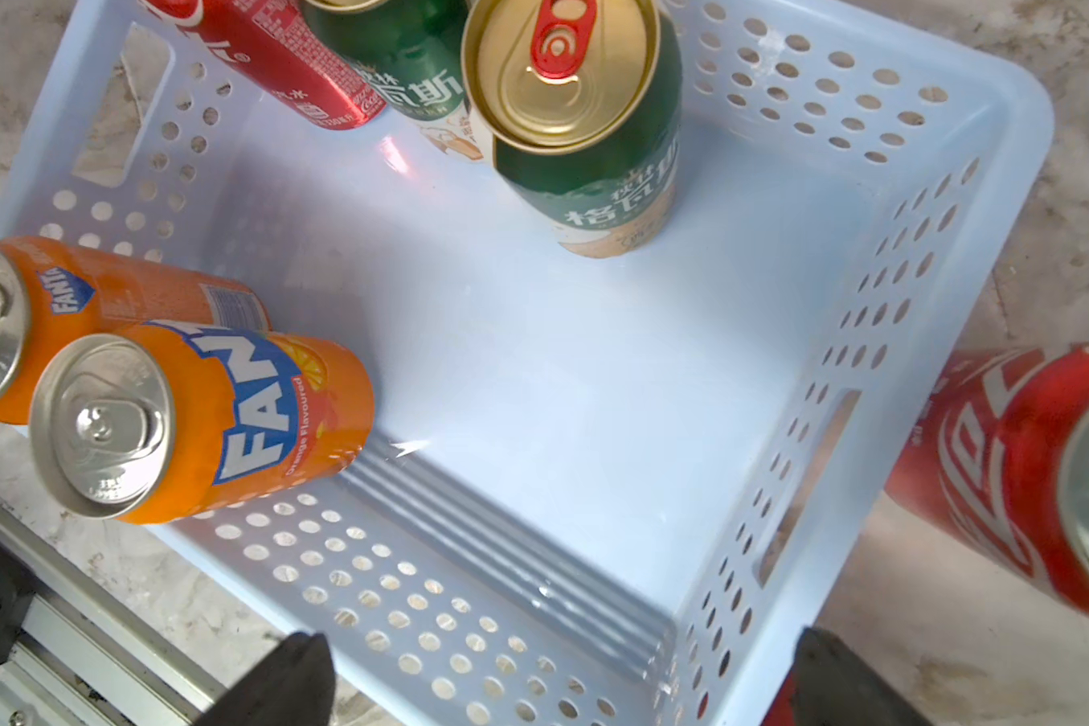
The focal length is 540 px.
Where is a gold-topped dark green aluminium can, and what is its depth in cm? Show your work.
Location: (571, 49)
Edges: (492, 133), (680, 61)
Size in the image = sqrt((680 - 492)^2 + (133 - 61)^2) = 201 px
Actual size ≈ 5.4 cm
Distance from the camera = focal length * actual size / size in the image = 540 * 5.4 / 201 = 14.5 cm
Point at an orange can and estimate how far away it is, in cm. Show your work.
Location: (185, 418)
Edges: (178, 322), (223, 504)
Size in the image = sqrt((223 - 178)^2 + (504 - 322)^2) = 187 px
Actual size ≈ 6.0 cm
Distance from the camera = focal length * actual size / size in the image = 540 * 6.0 / 187 = 17.3 cm
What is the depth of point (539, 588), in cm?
25.6
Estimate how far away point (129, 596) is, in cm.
30.6
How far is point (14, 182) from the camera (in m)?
0.225
